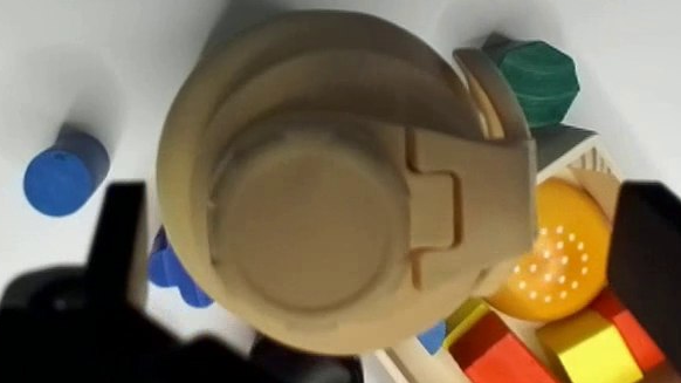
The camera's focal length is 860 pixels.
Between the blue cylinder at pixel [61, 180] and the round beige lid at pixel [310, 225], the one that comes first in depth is the round beige lid.
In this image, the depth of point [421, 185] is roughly 172 mm.
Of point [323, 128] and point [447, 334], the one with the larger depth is point [447, 334].
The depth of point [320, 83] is 178 mm.
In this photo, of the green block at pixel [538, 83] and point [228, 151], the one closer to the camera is point [228, 151].
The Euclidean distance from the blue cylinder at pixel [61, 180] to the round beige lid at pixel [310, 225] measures 229 mm.
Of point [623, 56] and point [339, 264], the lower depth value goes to point [339, 264].
